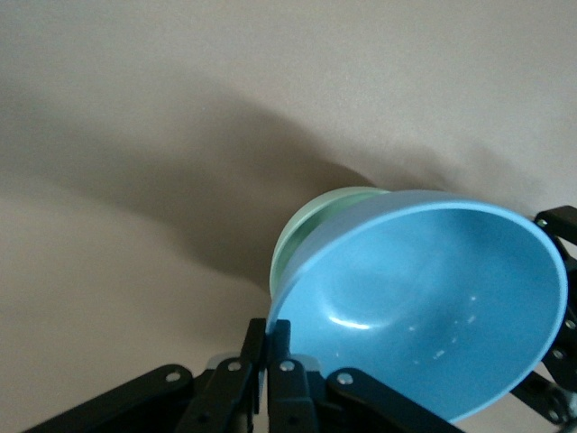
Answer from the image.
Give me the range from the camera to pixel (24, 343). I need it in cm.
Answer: 29.2 centimetres
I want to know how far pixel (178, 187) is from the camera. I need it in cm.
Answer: 26.2 centimetres
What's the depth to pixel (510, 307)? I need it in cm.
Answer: 16.9 centimetres
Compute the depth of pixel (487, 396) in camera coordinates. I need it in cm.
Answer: 17.0 centimetres
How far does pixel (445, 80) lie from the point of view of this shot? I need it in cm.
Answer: 26.4 centimetres
